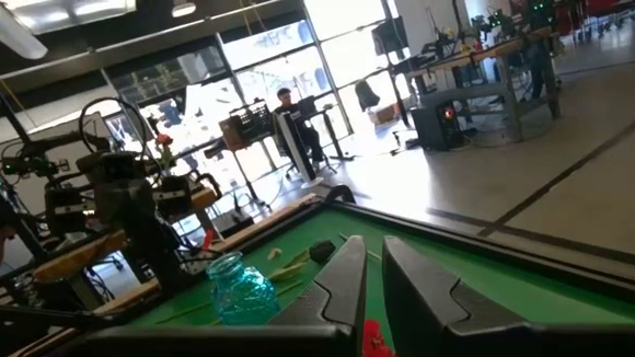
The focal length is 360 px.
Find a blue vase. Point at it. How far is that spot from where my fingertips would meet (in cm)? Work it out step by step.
Where the fingertips would meet: pixel (380, 255), depth: about 10.9 cm
Blue vase: pixel (244, 299), depth: about 40.4 cm
Forward = object depth - fingertip depth = 40.4 - 10.9 = 29.5 cm
Right of the fingertips: about -12.5 cm
Down from the fingertips: about 10.1 cm
Straight-line distance = sqrt(forward^2 + right^2 + down^2) = sqrt(29.5^2 + (-12.5)^2 + 10.1^2) = 33.6 cm
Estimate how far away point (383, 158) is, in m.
4.170
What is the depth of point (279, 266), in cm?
65.7
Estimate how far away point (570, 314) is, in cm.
33.6
